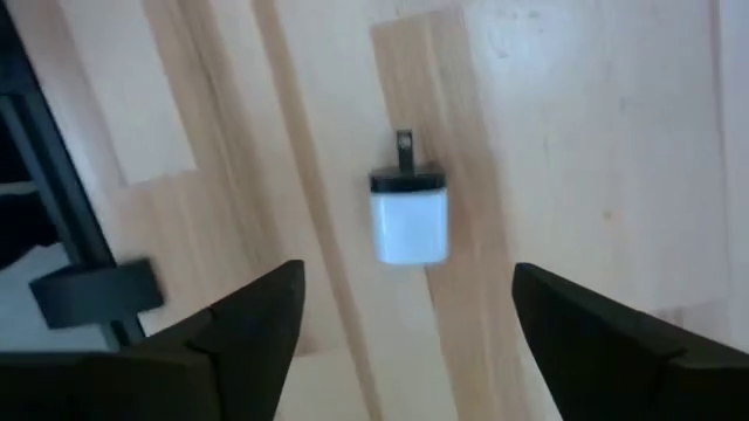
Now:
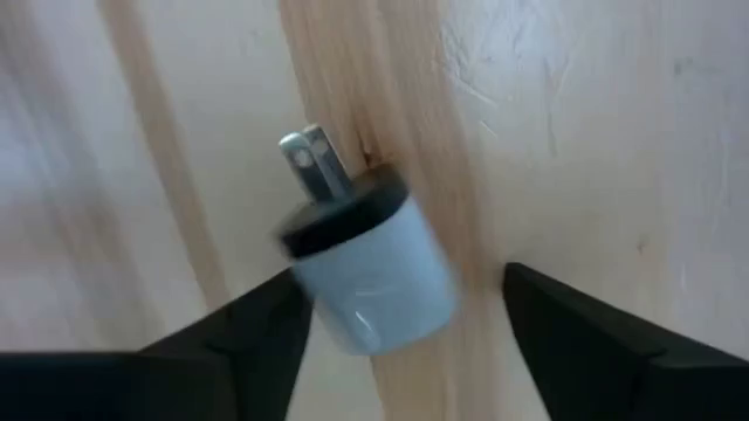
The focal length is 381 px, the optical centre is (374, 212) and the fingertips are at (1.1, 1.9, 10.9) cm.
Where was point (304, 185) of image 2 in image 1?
[398, 157]
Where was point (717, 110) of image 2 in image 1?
[652, 131]
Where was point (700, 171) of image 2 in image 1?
[645, 168]
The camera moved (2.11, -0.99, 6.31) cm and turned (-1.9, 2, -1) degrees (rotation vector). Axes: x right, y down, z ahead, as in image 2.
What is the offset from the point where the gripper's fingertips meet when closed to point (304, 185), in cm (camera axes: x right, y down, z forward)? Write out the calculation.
In image 1: (398, 157)
Lens distortion: small
With the camera's turn undone = (398, 157) rotated by (1.9, -2, 1) degrees = (386, 144)
Disparity in x = 386 - 304 = 82 px
Pixels from centre = 386 - 374 = 12 px
Depth = (focal length × move right - pixels from centre × move ahead) / disparity = (381 × 2.11 - 12 × 6.31) / 82 = (803.91 - 75.72) / 82 = 728.19 / 82 = 8.9 cm
Right of the camera = (x - centre x) × depth / focal length = (304 - 374) × 8.9 / 381 = -1.6 cm
Down from the camera = (y - centre y) × depth / focal length = (185 - 212) × 8.9 / 381 = -0.6 cm
From the fingertips = (right, down, depth) - fingertips = (-1.6, -0.6, 8.9) - (1.1, 1.9, 10.9) = (-2.7, -2.5, -2.0) cm
Would the fingertips close on that exact spot? no
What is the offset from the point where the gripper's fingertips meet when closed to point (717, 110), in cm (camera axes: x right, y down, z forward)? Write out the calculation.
In image 1: (652, 131)
Lens distortion: small
With the camera's turn undone = (652, 131) rotated by (1.9, -2, 1) degrees = (635, 125)
Disparity in x = 635 - 717 = -82 px
Pixels from centre = 635 - 374 = 261 px
Depth = (focal length × move right - pixels from centre × move ahead) / disparity = (381 × 2.11 - 261 × 6.31) / (-82) = (803.91 - 1646.91) / (-82) = -843 / (-82) = 10.3 cm
Right of the camera = (x - centre x) × depth / focal length = (717 - 374) × 10.3 / 381 = 9.3 cm
Down from the camera = (y - centre y) × depth / focal length = (110 - 212) × 10.3 / 381 = -2.8 cm
From the fingertips = (right, down, depth) - fingertips = (9.3, -2.8, 10.3) - (1.1, 1.9, 10.9) = (8.2, -4.7, -0.6) cm
Would the fingertips close on that exact spot? no
